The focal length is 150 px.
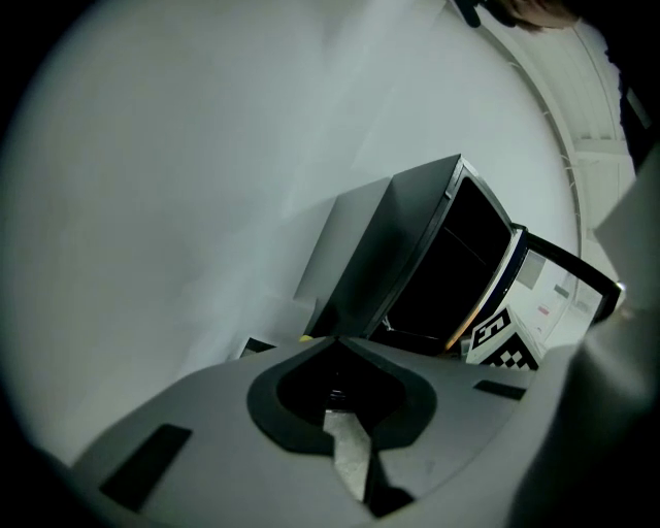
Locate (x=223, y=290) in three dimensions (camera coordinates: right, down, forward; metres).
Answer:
(-0.230, 0.059, 0.283)

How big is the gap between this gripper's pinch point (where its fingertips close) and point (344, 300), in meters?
0.475

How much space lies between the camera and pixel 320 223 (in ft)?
1.825

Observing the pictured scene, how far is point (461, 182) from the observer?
26.7 cm

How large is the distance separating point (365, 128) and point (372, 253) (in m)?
0.460

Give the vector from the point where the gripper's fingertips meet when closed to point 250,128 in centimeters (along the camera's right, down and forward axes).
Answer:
(-11.7, -22.8, 4.2)

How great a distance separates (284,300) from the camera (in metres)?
0.640

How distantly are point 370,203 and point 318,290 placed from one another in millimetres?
457

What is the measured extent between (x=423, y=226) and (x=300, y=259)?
1.422 ft

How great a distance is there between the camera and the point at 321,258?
0.679 meters

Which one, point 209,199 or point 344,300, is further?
point 344,300

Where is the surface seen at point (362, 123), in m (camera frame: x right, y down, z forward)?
(0.103, -0.504, 0.449)

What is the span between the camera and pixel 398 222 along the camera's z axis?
1.395 feet

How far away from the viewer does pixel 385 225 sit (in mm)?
499

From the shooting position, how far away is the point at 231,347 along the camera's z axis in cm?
45.9

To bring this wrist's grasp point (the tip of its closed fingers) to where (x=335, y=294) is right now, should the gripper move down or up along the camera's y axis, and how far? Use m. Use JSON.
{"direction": "down", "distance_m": 0.094}

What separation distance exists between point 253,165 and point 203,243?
0.142m

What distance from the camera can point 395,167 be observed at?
56.5 centimetres

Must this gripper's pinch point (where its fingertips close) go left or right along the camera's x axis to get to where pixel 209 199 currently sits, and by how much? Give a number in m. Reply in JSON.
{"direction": "left", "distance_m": 0.158}

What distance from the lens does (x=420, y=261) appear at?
0.323 m

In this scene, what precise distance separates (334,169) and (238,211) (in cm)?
39.0

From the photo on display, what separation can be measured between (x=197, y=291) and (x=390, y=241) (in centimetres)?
45.3

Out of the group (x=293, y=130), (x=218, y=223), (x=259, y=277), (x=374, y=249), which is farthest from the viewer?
(x=259, y=277)

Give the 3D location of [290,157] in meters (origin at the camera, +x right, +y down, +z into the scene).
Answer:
(-0.110, -0.265, 0.343)

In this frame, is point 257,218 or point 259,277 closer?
point 257,218

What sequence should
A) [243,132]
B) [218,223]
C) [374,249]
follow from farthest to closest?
[374,249] → [218,223] → [243,132]
